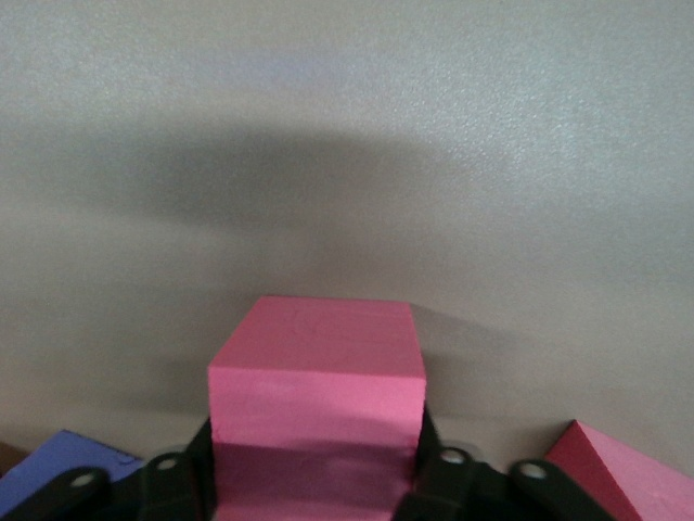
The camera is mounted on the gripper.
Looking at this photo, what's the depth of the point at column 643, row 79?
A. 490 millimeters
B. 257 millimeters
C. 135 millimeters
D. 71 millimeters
C
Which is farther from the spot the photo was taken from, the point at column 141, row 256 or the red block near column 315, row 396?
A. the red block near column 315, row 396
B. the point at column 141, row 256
B
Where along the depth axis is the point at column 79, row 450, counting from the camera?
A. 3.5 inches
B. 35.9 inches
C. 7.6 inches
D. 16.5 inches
C
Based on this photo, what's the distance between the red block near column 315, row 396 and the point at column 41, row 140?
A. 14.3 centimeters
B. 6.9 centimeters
A
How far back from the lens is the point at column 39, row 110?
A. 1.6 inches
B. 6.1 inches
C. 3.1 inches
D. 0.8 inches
B
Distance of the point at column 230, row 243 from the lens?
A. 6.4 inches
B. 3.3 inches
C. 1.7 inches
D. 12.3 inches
A
